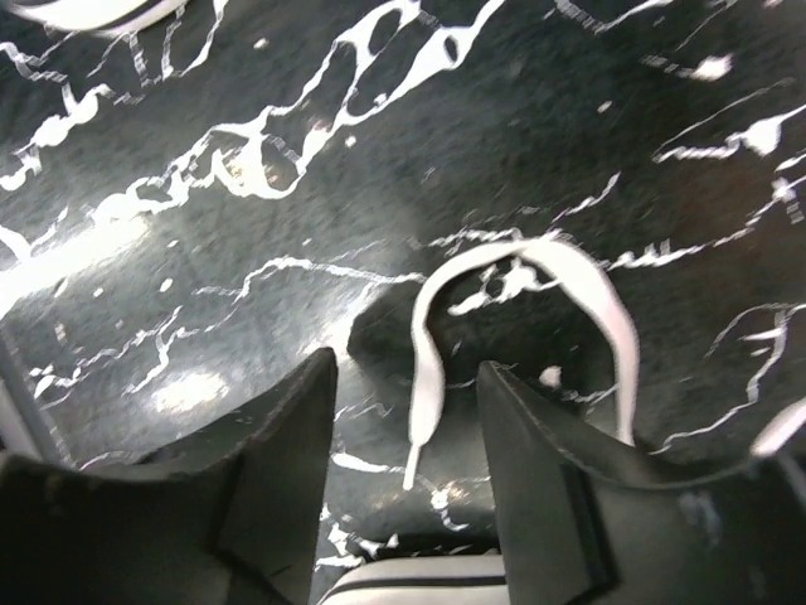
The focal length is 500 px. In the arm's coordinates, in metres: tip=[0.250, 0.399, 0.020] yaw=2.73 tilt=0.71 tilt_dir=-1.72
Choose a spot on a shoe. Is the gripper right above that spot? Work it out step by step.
Shoe: pixel (113, 18)
Spot straight below the gripper: (408, 363)
Error right in the picture ≈ -0.085 m
Error up in the picture ≈ 0.104 m
Picture right, in the arm's axes = (cos(yaw), sin(yaw)) = (cos(2.73), sin(2.73)) = (-0.916, 0.400)
Picture up, in the arm's axes = (-sin(yaw), cos(yaw)) = (-0.400, -0.916)
Move = error right * picture right + error up * picture up = -0.085 * (-0.916, 0.400) + 0.104 * (-0.400, -0.916) = (0.036, -0.129) m
New position = tip + move = (0.250, 0.399) + (0.036, -0.129) = (0.286, 0.270) m
Length of the move = sqrt(0.036^2 + (-0.129)^2) = 0.134 m
Lined up (within 0.02 m)? 0.134 >= 0.02, so no
